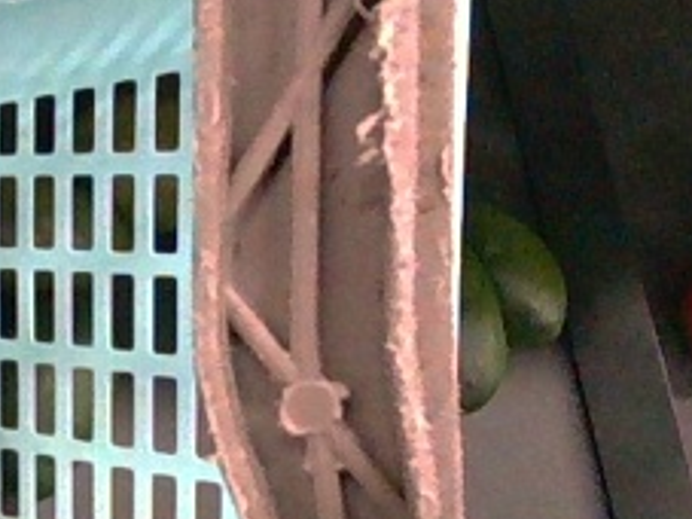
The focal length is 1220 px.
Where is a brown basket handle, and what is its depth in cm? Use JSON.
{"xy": [336, 196], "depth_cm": 7.5}
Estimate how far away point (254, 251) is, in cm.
7.8
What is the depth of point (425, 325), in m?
0.072
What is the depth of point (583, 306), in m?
0.708
